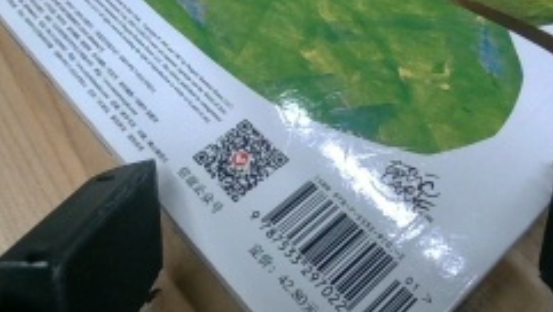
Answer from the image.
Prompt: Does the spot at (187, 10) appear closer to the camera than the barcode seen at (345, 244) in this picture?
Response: No.

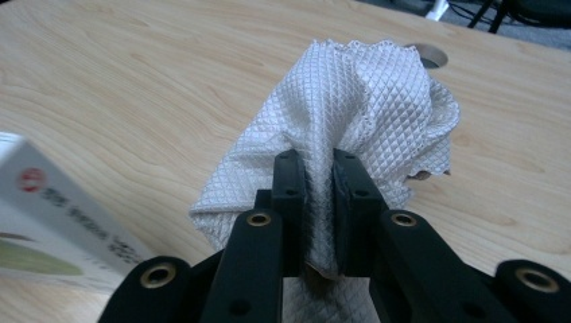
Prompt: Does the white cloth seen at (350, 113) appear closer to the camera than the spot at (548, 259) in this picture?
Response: Yes.

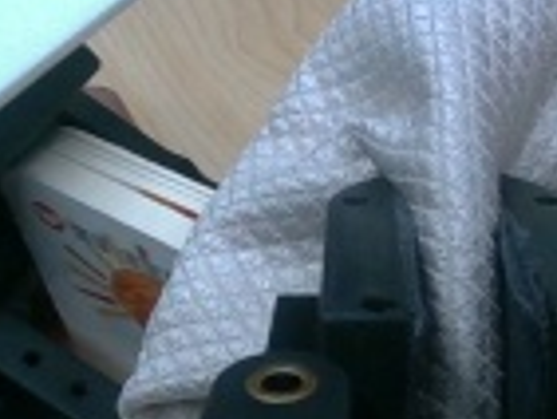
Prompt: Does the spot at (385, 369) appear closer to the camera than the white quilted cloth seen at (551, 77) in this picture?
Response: Yes.

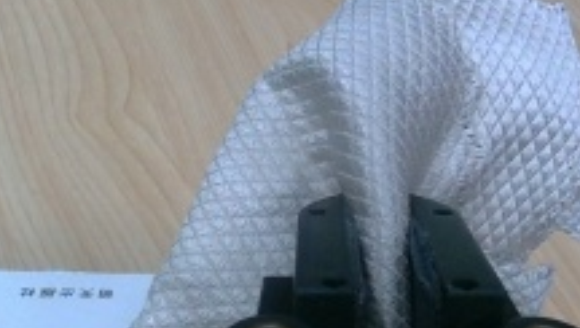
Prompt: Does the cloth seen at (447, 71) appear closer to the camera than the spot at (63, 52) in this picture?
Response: Yes.

